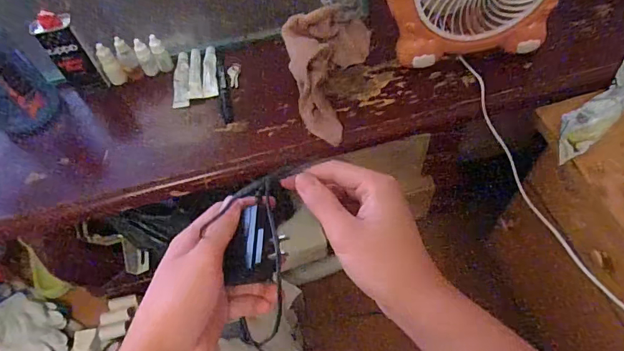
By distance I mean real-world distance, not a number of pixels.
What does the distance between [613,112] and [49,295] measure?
115.5cm

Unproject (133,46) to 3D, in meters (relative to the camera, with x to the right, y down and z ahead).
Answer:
(-0.256, -0.185, 0.625)

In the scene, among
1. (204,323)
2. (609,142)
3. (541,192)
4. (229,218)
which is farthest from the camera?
(541,192)

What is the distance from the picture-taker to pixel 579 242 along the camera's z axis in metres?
0.614

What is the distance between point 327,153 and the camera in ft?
1.877

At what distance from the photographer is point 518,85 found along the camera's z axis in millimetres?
660

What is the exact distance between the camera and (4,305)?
97.4 cm

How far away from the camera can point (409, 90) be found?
60.1 cm

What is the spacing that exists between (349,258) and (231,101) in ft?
1.247

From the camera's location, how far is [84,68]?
61.6cm

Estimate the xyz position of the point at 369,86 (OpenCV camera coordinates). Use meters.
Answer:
(0.082, -0.127, 0.616)

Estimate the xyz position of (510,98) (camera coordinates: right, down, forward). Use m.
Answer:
(0.306, -0.118, 0.664)

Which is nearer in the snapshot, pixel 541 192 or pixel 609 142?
pixel 609 142

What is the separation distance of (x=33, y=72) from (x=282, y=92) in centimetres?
34.1

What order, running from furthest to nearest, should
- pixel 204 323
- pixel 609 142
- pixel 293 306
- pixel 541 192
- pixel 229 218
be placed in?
pixel 293 306
pixel 541 192
pixel 609 142
pixel 229 218
pixel 204 323

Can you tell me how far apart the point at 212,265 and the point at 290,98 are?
0.354 meters

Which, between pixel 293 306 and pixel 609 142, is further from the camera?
pixel 293 306

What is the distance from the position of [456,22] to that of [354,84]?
0.515 ft

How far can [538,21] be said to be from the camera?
560 millimetres

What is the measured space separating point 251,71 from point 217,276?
1.343 feet

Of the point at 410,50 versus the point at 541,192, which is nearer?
the point at 410,50

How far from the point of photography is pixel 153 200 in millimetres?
626

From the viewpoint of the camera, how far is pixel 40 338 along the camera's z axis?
93.5 centimetres
